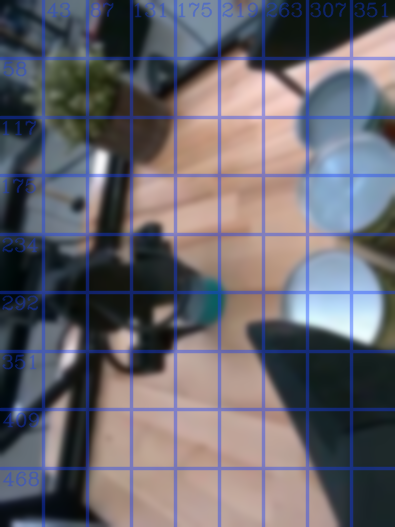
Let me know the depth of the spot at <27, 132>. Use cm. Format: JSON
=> {"value_cm": 443.3}
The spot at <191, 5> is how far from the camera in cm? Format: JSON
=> {"value_cm": 240.8}
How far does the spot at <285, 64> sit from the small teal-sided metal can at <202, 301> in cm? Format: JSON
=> {"value_cm": 39.4}
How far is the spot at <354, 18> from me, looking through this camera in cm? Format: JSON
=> {"value_cm": 7.9}
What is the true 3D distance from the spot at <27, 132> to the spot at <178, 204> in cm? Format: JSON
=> {"value_cm": 458.2}
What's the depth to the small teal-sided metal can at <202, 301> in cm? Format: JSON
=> {"value_cm": 47.9}
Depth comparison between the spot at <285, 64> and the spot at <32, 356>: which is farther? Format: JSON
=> {"value": "spot at <32, 356>"}
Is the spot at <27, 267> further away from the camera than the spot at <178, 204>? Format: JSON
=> {"value": false}
